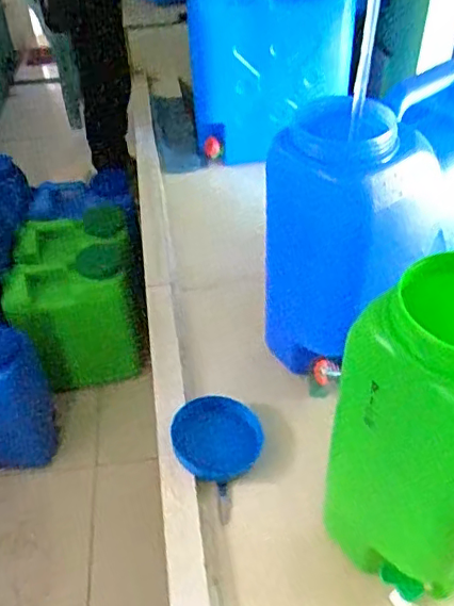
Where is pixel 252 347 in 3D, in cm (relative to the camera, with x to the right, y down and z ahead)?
(4.3, 7.7, 104.1)

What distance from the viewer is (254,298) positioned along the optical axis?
108.9 cm

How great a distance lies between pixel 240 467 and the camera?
82.8 centimetres

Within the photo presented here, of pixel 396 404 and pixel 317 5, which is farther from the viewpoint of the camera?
pixel 317 5

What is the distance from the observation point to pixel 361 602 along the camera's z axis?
75.1cm

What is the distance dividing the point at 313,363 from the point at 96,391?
40.08 inches

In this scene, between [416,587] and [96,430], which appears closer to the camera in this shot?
[416,587]

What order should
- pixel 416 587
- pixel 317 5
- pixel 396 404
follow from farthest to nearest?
pixel 317 5, pixel 416 587, pixel 396 404

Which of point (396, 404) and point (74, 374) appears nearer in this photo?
point (396, 404)

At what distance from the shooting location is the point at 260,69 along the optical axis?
1.357m

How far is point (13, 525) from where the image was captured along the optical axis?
1.541 metres

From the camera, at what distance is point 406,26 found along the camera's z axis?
4.028ft

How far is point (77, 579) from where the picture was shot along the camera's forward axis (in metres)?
1.496

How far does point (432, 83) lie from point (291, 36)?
63.7 centimetres

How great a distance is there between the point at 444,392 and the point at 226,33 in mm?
1082

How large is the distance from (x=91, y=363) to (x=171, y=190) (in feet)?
2.060

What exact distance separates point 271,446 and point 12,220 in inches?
50.31

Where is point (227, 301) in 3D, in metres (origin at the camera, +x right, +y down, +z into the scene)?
(0.001, -0.002, 1.100)

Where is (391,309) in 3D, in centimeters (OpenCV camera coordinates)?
(13.0, 0.5, 47.8)

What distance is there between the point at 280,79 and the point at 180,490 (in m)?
0.959

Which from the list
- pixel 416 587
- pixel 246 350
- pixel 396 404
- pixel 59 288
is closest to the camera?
pixel 396 404

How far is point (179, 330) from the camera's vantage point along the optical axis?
107.8 centimetres

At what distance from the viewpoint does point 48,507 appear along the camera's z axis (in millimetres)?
1573
